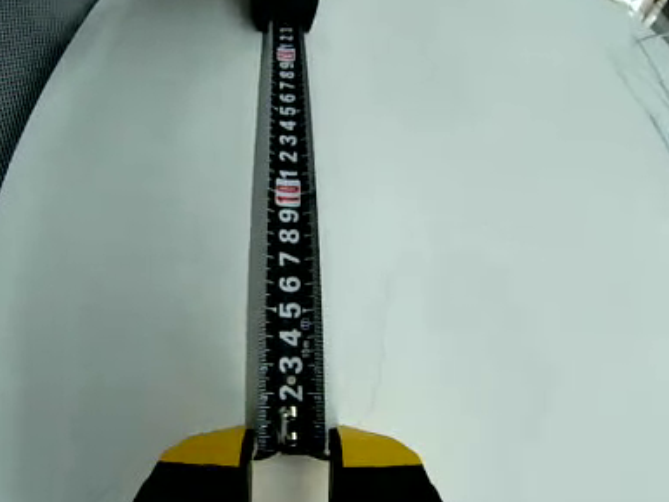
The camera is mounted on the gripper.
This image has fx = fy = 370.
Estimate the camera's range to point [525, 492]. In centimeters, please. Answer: approx. 13.0 cm
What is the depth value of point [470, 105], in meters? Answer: approx. 0.211 m
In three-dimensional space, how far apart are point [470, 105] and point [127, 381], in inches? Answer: approx. 9.4 in
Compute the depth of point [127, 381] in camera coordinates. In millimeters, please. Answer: approx. 126 mm
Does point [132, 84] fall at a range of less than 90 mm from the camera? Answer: nope
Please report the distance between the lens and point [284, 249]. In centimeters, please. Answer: approx. 14.8 cm
